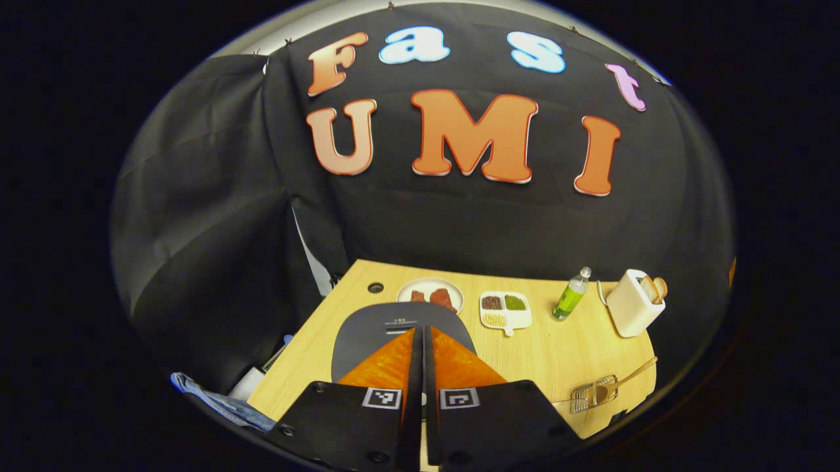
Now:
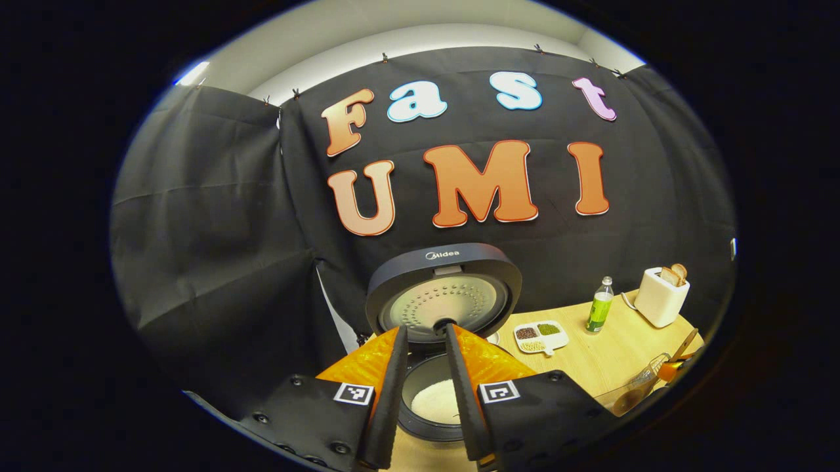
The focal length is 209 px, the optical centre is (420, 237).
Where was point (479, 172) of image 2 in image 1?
[473, 121]
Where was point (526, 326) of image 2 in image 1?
[493, 294]
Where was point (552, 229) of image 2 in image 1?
[543, 197]
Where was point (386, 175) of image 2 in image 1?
[367, 114]
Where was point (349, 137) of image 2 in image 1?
[333, 77]
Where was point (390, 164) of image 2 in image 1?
[372, 103]
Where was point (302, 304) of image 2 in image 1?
[276, 246]
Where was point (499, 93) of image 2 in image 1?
[514, 50]
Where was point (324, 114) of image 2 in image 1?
[311, 56]
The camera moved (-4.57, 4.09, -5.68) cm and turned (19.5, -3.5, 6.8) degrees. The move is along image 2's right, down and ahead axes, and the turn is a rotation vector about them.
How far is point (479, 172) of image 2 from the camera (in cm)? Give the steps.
Match in image 1: (473, 121)
Lens distortion: too large to triangulate
Estimated depth ≈ 64.2 cm
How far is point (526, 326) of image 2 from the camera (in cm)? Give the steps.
Match in image 1: (493, 294)
Lens distortion: too large to triangulate
Estimated depth ≈ 57.9 cm
